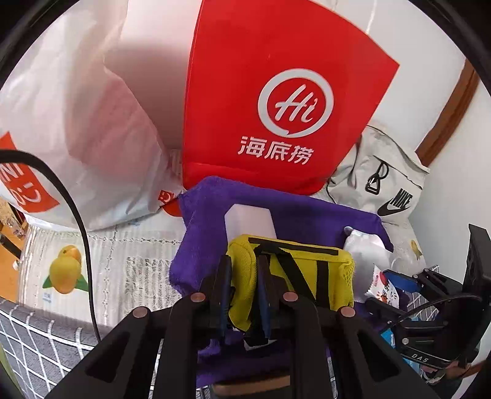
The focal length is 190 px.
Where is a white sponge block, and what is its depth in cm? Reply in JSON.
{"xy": [242, 219], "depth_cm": 20.4}
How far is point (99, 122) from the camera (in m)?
0.097
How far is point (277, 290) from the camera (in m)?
0.081
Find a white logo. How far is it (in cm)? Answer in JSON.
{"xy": [299, 72], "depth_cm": 13.7}
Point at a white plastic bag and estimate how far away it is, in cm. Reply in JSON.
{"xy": [106, 135], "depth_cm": 11.0}
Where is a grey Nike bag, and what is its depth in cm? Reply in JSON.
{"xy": [380, 176], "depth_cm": 27.2}
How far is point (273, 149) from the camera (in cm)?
21.8
